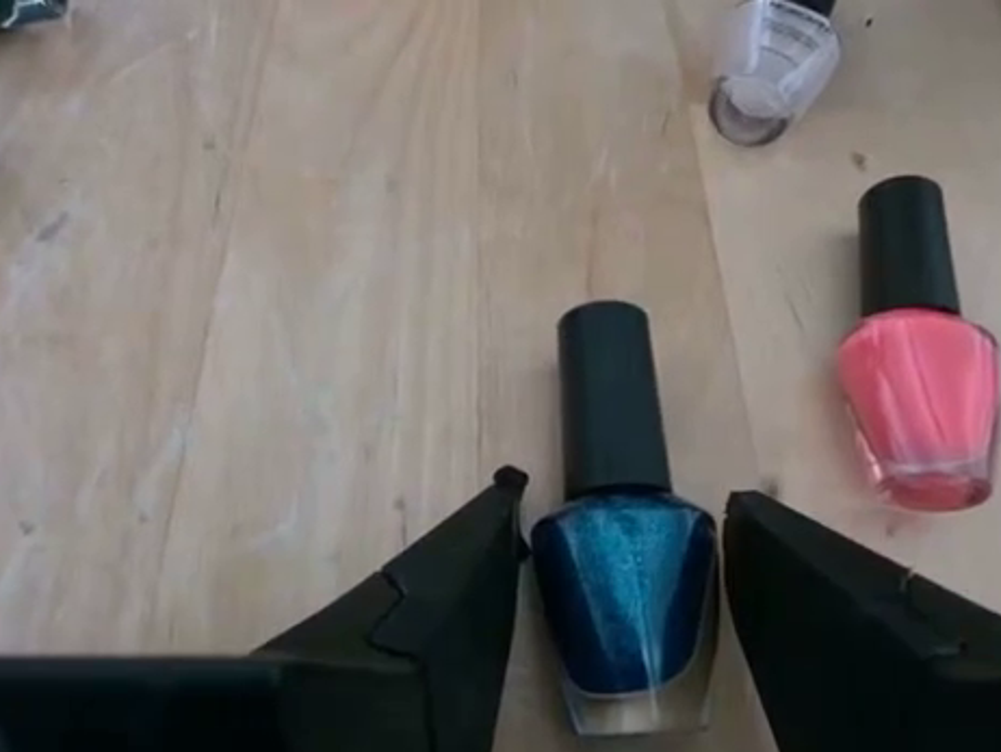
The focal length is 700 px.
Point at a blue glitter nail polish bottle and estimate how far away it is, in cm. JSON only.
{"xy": [627, 540], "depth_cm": 9.4}
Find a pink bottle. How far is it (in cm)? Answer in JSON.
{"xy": [917, 356], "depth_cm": 11.0}
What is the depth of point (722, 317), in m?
0.134
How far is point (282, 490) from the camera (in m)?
0.111
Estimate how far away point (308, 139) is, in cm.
14.5
